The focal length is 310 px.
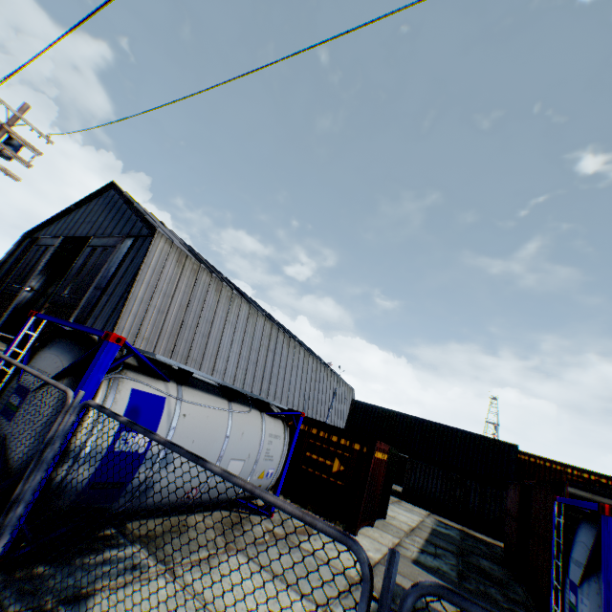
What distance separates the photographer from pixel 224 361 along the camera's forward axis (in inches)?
1024

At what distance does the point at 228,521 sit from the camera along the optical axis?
7.50 meters

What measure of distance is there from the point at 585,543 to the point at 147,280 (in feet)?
71.8

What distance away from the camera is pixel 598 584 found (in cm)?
423

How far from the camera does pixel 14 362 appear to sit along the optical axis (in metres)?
4.65

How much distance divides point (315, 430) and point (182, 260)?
54.7 ft

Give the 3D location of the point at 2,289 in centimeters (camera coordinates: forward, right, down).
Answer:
(2847, -2825, -156)

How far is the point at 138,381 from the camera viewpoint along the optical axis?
522 centimetres

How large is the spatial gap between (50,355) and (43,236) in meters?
33.9

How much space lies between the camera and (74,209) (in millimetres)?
30422

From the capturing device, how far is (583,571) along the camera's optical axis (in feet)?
14.8

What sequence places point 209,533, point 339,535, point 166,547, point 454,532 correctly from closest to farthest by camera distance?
point 339,535
point 166,547
point 209,533
point 454,532

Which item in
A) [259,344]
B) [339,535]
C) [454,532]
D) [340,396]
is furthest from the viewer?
[340,396]

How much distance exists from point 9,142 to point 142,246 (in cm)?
1062

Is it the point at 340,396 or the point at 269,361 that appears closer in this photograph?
the point at 269,361

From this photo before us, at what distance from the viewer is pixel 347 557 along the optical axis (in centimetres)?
794

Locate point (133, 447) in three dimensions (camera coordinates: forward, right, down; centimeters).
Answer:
(504, -284, 232)

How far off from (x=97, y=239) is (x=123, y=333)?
11427 millimetres

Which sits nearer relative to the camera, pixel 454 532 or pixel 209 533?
pixel 209 533

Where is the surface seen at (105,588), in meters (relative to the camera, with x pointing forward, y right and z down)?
(3.99, -2.61, 3.68)

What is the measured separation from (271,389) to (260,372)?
274 cm

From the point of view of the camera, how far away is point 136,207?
2470cm

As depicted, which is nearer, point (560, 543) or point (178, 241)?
point (560, 543)
